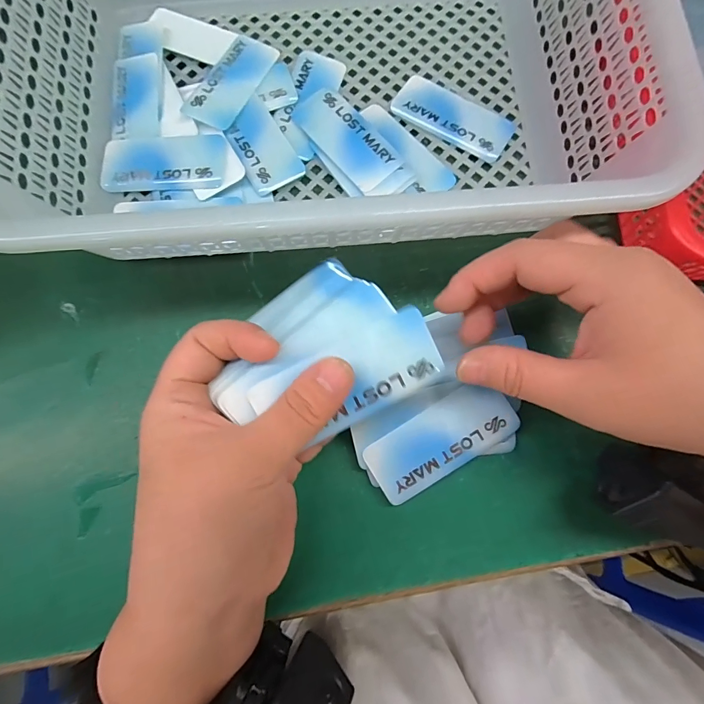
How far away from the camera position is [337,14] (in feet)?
0.94

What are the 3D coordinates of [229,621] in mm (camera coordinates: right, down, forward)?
(-45, 99, 142)

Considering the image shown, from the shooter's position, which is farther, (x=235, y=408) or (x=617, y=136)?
(x=617, y=136)

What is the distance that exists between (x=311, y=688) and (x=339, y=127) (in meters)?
0.30

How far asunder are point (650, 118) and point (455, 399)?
0.17 metres

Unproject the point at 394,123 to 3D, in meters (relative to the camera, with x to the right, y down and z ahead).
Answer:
(0.029, -0.155, 0.262)

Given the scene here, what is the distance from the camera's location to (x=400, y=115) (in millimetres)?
265

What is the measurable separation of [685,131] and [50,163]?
0.34 m

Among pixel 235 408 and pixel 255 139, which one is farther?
pixel 255 139

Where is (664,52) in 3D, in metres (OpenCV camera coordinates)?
(0.153, -0.147, 0.189)

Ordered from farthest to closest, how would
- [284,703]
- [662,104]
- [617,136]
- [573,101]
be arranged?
[573,101] → [617,136] → [662,104] → [284,703]

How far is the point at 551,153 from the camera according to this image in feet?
0.83

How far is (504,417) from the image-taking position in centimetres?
20.7

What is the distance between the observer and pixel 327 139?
10.13 inches

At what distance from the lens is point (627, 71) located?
206 mm

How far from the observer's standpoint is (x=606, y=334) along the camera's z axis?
0.14 m

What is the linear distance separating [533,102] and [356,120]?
123 mm

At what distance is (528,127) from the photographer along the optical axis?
0.27m

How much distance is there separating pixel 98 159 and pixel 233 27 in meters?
0.14

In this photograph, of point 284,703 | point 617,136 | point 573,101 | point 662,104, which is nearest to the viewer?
point 284,703

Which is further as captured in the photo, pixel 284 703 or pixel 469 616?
pixel 469 616

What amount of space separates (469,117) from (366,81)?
0.08 m

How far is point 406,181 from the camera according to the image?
9.76 inches
